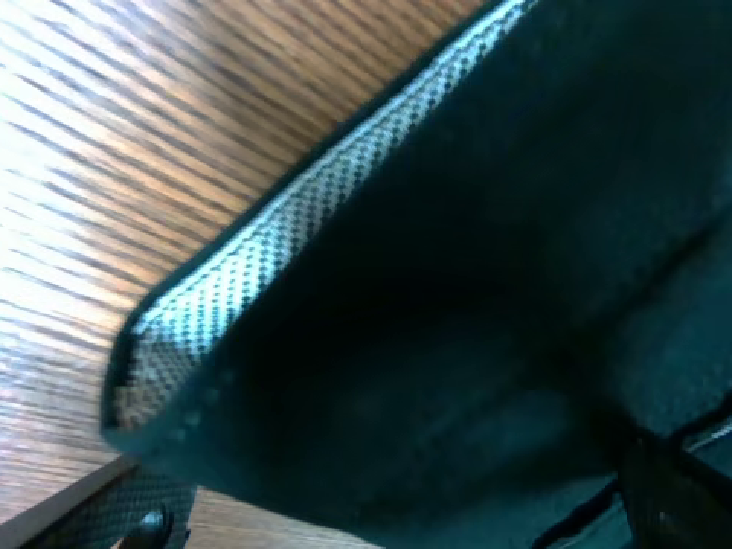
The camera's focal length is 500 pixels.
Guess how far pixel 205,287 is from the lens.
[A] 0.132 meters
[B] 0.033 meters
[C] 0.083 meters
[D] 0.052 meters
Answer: C
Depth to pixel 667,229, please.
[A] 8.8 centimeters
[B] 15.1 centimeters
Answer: A
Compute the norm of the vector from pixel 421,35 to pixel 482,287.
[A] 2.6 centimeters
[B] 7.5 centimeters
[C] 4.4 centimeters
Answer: C
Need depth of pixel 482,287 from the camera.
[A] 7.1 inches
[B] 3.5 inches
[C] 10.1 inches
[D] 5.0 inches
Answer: B
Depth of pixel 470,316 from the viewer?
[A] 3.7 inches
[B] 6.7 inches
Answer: A
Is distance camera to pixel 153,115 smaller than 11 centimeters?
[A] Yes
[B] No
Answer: A
